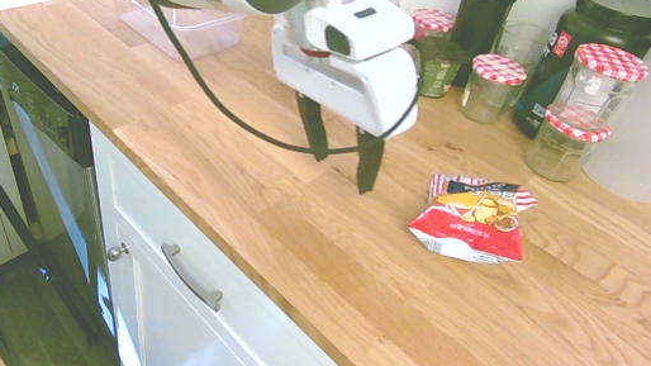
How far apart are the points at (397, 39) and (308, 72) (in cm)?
12.4
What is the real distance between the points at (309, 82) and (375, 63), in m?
0.117
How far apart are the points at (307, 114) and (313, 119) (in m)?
0.009
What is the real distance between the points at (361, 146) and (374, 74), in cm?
10.4
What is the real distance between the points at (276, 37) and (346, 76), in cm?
12.0
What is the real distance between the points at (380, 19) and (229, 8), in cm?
13.3
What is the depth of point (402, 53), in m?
0.426
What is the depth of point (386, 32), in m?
0.410
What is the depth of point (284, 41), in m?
0.540
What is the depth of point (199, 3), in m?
0.402
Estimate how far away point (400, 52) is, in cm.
42.7
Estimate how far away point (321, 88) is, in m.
0.508
